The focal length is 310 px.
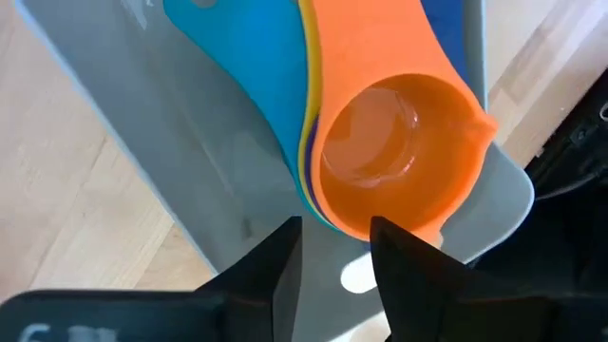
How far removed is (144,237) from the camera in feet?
0.56

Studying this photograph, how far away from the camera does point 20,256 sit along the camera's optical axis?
0.15 metres

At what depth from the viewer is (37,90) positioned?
127mm

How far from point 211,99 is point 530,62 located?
0.23 m

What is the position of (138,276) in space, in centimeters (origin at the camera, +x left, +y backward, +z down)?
(9.8, -17.7, 6.0)

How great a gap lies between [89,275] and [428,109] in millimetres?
193

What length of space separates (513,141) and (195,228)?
0.26 metres

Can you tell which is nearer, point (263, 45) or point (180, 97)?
point (263, 45)

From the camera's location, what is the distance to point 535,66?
22.8 cm

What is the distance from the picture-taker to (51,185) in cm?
14.2

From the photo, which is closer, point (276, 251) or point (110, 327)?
point (110, 327)

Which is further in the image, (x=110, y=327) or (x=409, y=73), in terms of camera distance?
(x=409, y=73)

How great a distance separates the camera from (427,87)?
0.12m

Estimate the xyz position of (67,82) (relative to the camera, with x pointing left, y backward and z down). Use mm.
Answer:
(102, -129, -39)

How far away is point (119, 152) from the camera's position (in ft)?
0.48

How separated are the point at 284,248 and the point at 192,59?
10.3 centimetres

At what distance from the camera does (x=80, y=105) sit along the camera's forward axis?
0.441ft

